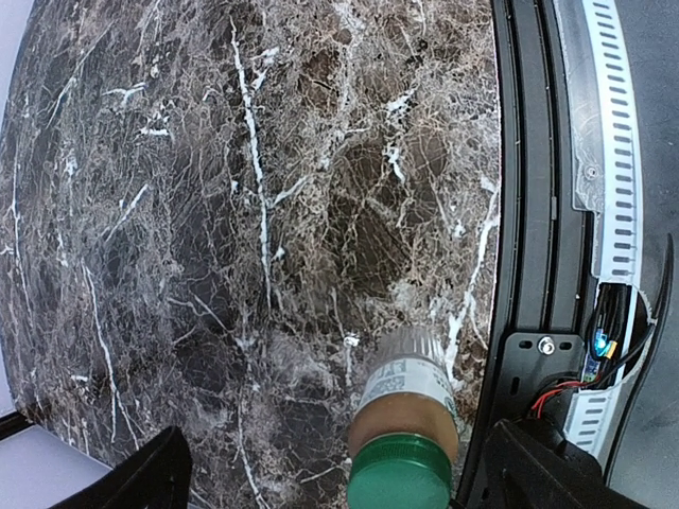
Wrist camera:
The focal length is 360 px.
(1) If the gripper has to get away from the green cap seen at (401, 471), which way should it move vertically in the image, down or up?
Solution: up
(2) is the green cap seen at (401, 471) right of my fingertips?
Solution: yes
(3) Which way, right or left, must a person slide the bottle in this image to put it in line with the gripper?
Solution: left
